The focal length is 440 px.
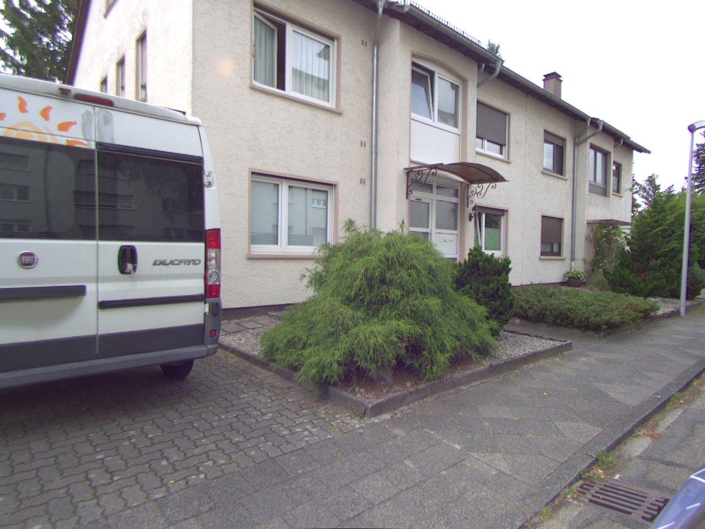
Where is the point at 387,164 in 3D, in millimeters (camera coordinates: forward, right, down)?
(8984, 721, -1989)

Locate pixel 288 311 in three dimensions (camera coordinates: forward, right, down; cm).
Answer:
(531, -77, 54)

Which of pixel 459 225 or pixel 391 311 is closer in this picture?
pixel 391 311

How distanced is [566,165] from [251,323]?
1337 centimetres

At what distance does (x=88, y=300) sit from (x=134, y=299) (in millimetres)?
320

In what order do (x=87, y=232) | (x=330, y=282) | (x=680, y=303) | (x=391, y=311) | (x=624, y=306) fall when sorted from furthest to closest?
1. (x=680, y=303)
2. (x=624, y=306)
3. (x=330, y=282)
4. (x=391, y=311)
5. (x=87, y=232)

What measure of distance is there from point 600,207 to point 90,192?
17.5 meters

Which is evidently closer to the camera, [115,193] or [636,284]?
[115,193]

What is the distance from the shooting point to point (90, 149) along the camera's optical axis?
3.30m

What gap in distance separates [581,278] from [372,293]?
13.2 m

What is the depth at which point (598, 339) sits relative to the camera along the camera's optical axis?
7268mm

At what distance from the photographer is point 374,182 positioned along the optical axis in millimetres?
9049

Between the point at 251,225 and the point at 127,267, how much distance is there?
4.11m

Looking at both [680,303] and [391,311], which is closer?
[391,311]

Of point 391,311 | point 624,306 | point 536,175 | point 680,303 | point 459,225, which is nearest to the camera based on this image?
point 391,311

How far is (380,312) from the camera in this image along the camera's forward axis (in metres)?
4.43

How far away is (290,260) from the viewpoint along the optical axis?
7895mm

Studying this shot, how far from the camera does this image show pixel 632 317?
307 inches

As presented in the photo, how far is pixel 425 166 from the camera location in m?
9.21

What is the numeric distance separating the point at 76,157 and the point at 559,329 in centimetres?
763

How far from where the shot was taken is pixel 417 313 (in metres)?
4.42

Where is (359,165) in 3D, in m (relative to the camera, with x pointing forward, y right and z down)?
(8.94, 0.14, -1.94)

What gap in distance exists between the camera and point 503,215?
13.1 m
